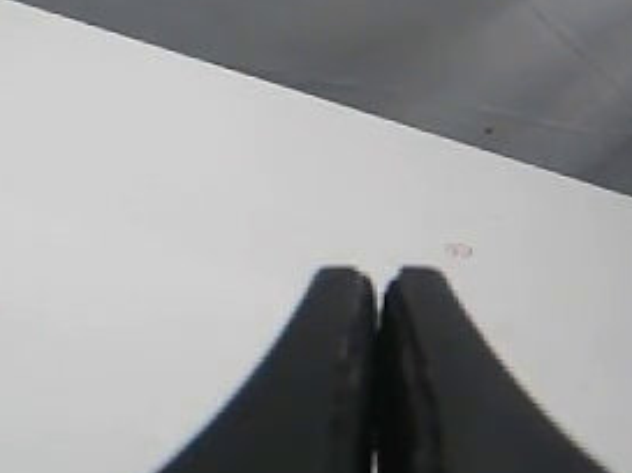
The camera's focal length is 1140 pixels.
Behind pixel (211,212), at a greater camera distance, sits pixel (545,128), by 46.9 centimetres.
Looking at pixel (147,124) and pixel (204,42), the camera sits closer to pixel (147,124).
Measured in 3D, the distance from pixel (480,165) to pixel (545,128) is 37.1 centimetres.
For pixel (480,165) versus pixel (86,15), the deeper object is pixel (86,15).
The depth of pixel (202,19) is 100.8 centimetres.
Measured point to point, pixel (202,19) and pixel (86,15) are 10.4 centimetres apart.
